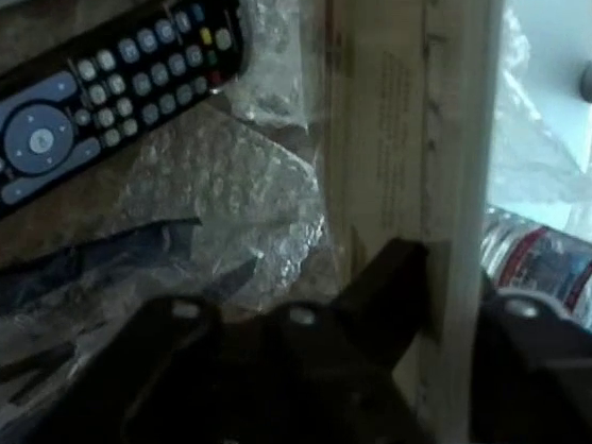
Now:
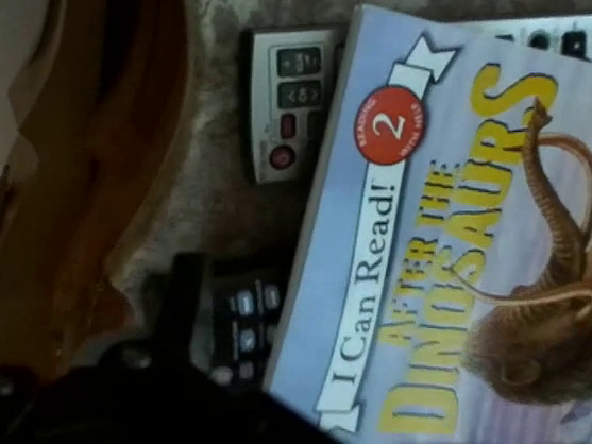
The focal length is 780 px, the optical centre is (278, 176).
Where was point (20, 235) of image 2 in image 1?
out of view
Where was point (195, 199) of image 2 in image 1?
out of view
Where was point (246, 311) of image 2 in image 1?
out of view
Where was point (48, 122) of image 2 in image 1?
out of view
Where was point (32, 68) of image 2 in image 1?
out of view
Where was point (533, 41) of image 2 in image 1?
out of view
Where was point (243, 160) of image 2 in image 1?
out of view
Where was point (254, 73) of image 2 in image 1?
out of view
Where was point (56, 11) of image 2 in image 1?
out of view
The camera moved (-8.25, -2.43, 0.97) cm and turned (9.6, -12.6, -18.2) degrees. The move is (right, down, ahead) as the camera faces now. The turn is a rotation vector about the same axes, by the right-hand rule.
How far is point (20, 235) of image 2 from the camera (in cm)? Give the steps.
Match in image 1: out of view, so can't triangulate
Depth by eye ≈ 38.9 cm
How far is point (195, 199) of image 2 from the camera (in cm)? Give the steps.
Match in image 1: out of view, so can't triangulate
Depth by eye ≈ 25.8 cm
